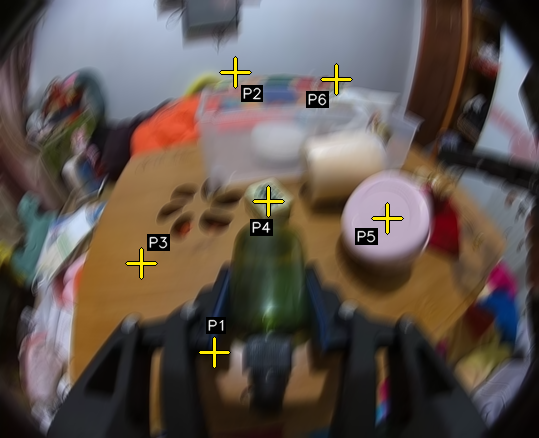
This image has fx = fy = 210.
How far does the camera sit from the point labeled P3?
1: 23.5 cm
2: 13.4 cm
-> 2
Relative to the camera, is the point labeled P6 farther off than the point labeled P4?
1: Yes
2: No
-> 1
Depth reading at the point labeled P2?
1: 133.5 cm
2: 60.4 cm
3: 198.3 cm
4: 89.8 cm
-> 1
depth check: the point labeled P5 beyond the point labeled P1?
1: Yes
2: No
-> 1
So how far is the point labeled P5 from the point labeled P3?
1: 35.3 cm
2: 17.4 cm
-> 2
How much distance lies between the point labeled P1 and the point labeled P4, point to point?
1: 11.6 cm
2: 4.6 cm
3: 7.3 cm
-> 1
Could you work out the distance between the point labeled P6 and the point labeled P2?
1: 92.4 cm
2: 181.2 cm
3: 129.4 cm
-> 1
